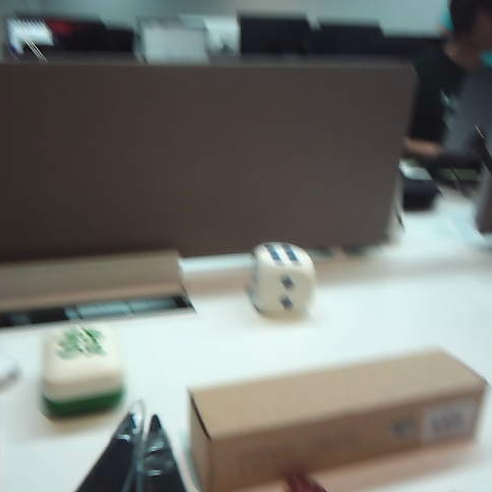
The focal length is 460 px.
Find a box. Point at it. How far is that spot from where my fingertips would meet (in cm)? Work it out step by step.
Where the fingertips would meet: pixel (140, 433), depth: about 9.5 cm
Box: pixel (260, 431), depth: about 39.9 cm
Forward = object depth - fingertip depth = 39.9 - 9.5 = 30.4 cm
Right of the fingertips: about 7.3 cm
Down from the fingertips: about 11.9 cm
Total distance = sqrt(forward^2 + right^2 + down^2) = sqrt(30.4^2 + 7.3^2 + 11.9^2) = 33.5 cm
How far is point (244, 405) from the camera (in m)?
0.42
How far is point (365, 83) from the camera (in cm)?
75.3
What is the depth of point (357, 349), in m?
0.62
